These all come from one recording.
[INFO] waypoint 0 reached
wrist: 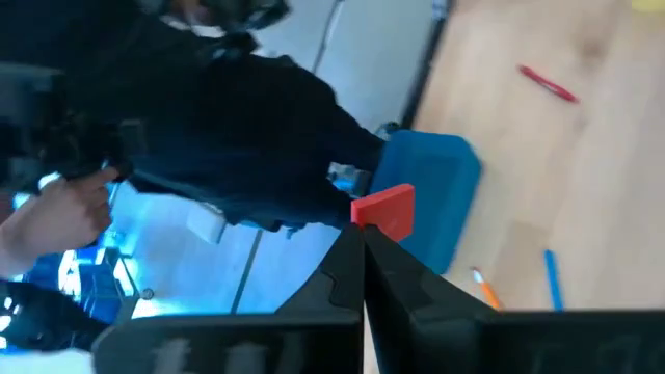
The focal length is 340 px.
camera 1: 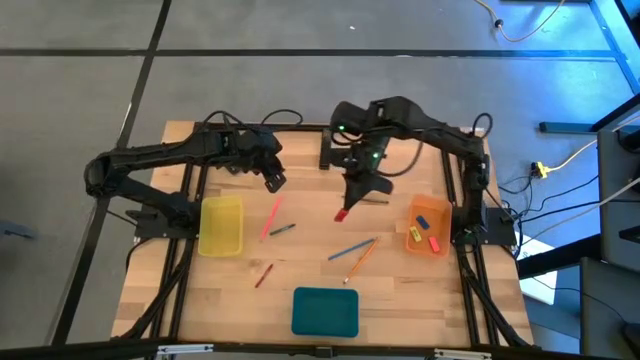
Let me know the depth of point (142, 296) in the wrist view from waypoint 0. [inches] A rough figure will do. around 104 in
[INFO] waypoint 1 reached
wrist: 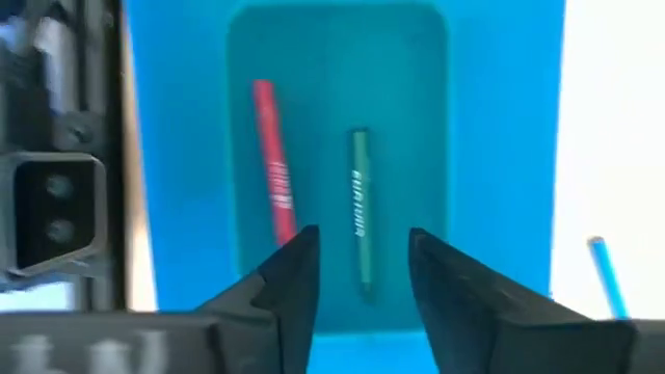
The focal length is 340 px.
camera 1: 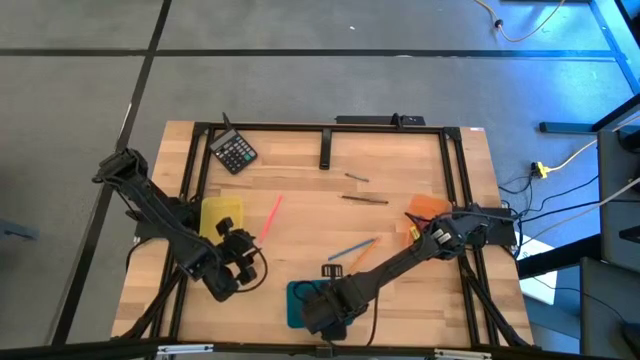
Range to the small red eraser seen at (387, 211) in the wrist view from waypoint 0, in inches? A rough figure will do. around 5 in
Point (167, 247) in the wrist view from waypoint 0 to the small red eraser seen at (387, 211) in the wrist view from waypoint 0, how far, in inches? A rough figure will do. around 120 in
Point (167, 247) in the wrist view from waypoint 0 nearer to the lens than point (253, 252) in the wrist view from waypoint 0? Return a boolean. false
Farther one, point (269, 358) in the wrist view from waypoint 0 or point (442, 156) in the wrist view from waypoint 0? point (442, 156) in the wrist view from waypoint 0
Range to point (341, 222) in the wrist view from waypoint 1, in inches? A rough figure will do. around 7 in
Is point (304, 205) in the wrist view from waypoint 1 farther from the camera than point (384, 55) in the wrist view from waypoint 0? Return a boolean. false
